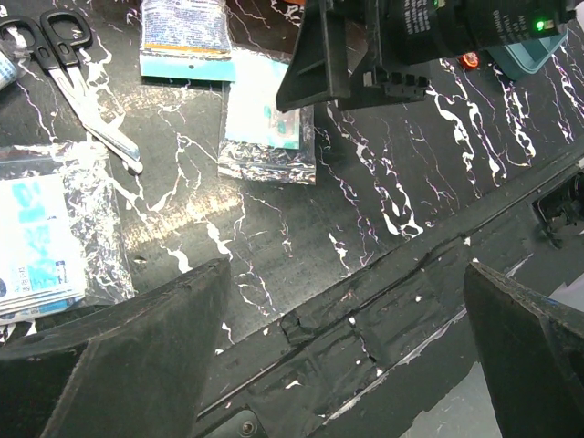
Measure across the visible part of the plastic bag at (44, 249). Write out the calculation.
Physical span: about 12.2 cm
Edge pixels: (25, 147), (56, 311)
Span in pixels = sqrt((56 - 25)^2 + (311 - 147)^2) = 167 px
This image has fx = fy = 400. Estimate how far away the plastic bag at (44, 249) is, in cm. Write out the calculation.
Distance = focal length * physical span / span in pixels = 400 * 12.2 / 167 = 29.2 cm
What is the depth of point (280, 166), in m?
0.37
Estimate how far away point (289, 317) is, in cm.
34.5
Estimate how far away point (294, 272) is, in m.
0.35
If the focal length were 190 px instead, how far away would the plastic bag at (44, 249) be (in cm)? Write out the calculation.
Distance = focal length * physical span / span in pixels = 190 * 12.2 / 167 = 13.9 cm
